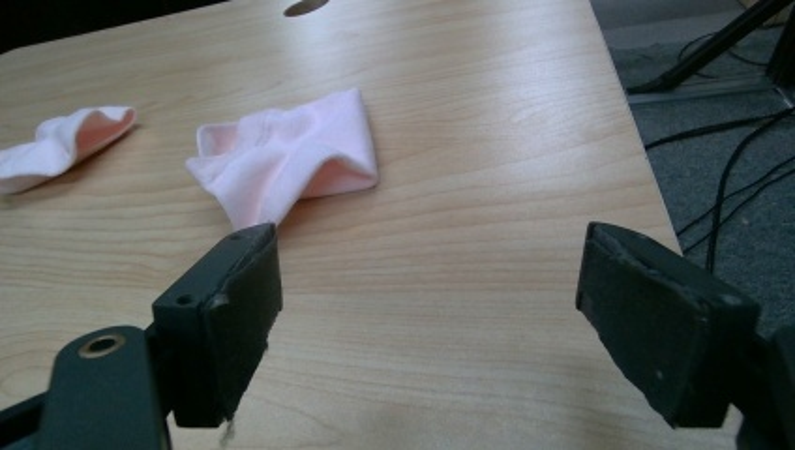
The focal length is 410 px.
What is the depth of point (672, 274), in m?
0.070
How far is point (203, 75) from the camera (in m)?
0.346
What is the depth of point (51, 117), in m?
0.369
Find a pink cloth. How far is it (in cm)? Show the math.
Location: (276, 158)
Edges: (200, 184), (369, 141)
Apparent size = sqrt((369 - 200)^2 + (184 - 141)^2) = 174 px
Physical size: about 8.2 cm
Distance = focal length * physical size / apparent size = 410 * 8.2 / 174 = 19.3 cm
